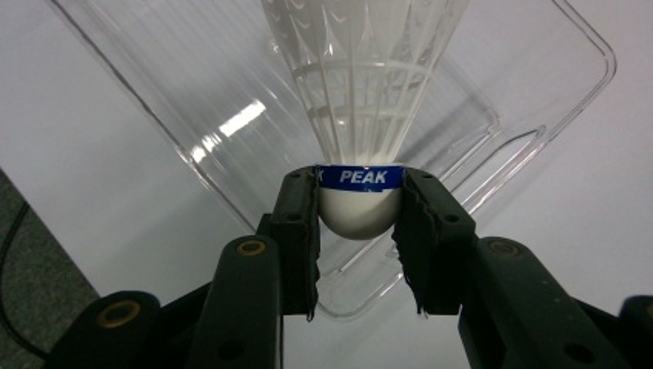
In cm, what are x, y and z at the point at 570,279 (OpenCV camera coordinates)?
(14.8, 5.7, 20.2)

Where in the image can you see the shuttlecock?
(362, 116)

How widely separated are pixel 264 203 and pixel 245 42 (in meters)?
0.10

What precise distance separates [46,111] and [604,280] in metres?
0.34

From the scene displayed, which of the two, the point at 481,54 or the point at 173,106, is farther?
the point at 481,54

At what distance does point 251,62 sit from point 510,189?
17.6cm

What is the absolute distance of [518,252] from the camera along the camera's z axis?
2.73 inches

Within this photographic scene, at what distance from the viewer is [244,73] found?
200 millimetres

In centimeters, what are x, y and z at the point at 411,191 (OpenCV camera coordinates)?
(2.3, 0.2, 8.9)

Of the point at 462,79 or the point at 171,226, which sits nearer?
the point at 171,226

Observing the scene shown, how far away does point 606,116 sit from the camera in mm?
217

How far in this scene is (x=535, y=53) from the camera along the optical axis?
0.22 meters

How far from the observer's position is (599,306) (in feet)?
0.66

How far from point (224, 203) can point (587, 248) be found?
0.728 ft

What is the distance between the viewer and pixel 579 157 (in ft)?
0.69

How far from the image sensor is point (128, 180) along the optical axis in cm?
18.8

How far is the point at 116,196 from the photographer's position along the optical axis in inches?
7.33
